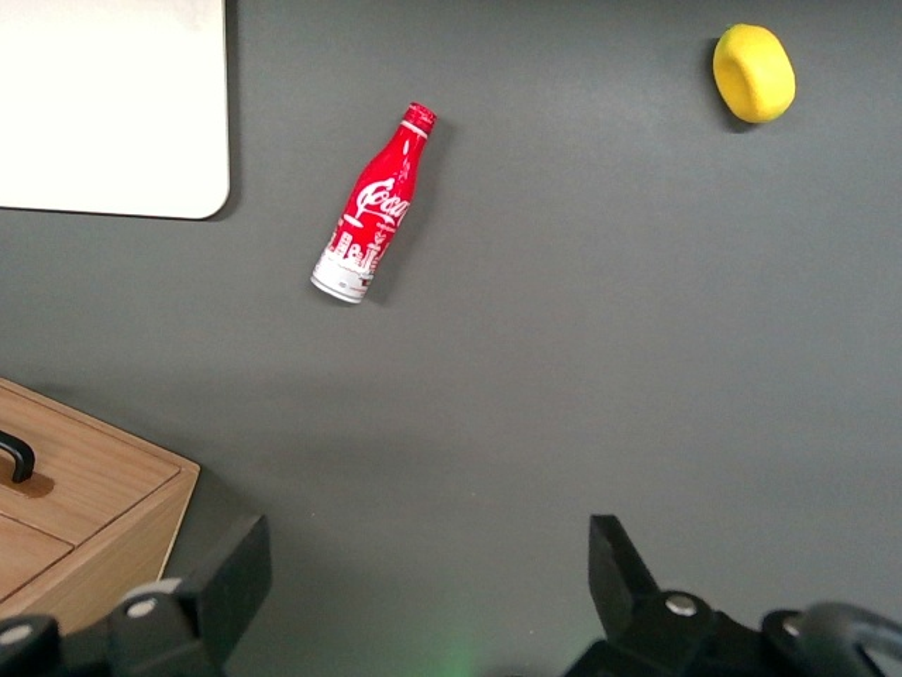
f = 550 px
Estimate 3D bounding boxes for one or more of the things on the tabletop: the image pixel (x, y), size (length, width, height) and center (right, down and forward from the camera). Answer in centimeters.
1. yellow lemon: [754, 75], [8.4, 5.0, 4.6], [26.2, -23.1, 47.3] cm
2. red coca-cola bottle: [381, 196], [18.8, 5.0, 4.5], [-6.5, -12.6, 51.1] cm

